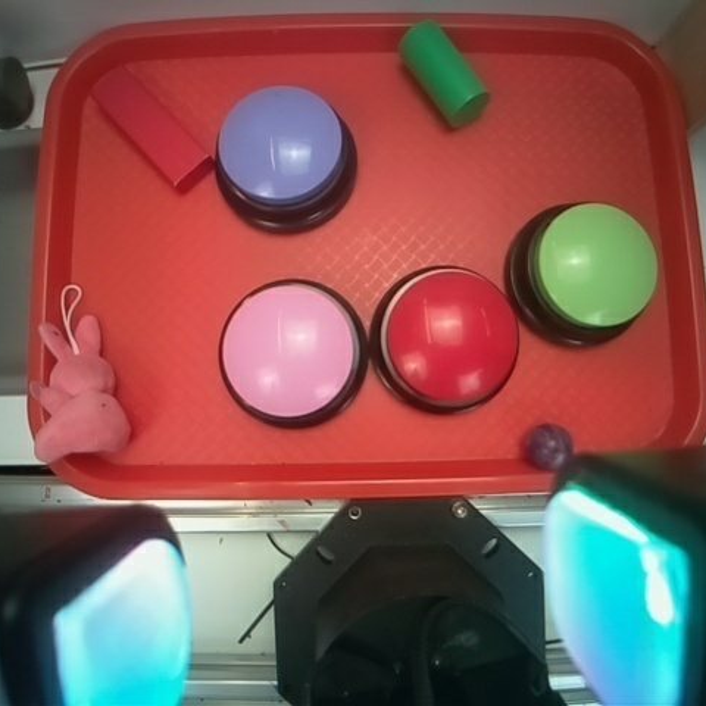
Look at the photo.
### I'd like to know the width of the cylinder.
approximately 1.2 in

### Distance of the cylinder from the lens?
approximately 11.2 in

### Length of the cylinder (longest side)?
approximately 2.7 in

